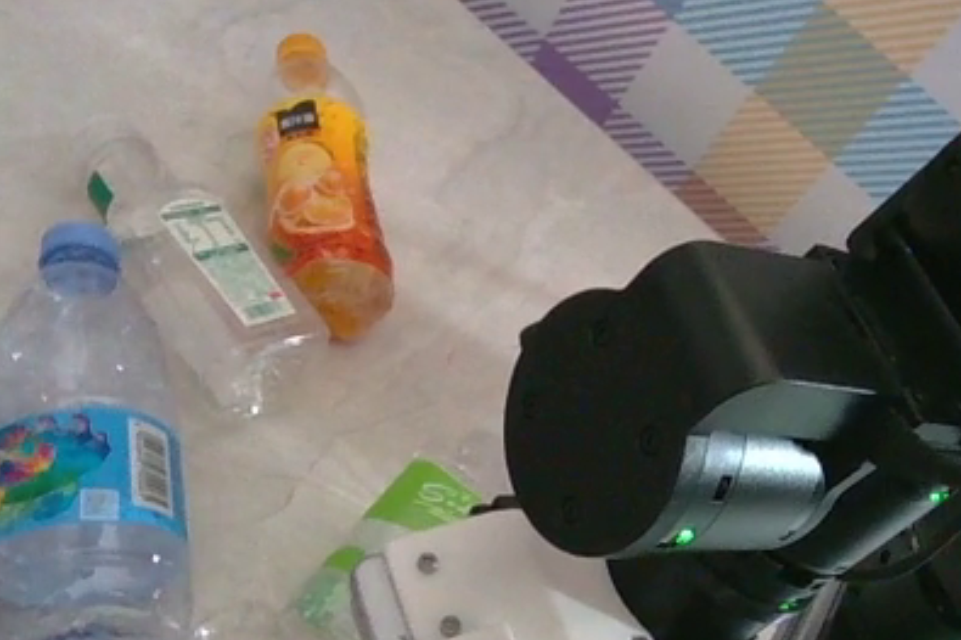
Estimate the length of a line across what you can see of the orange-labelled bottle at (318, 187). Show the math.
Physical span: about 5.1 cm
Edges: (269, 197), (367, 178)
Span in the image = sqrt((367 - 269)^2 + (197 - 178)^2) = 100 px
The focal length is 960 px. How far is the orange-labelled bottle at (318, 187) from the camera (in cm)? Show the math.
Depth = focal length * physical span / span in the image = 960 * 5.1 / 100 = 49.0 cm
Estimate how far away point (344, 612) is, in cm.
37.1
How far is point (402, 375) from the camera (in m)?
0.521
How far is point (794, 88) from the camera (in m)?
0.764
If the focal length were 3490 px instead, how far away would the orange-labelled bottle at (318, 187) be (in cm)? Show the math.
Depth = focal length * physical span / span in the image = 3490 * 5.1 / 100 = 178.0 cm
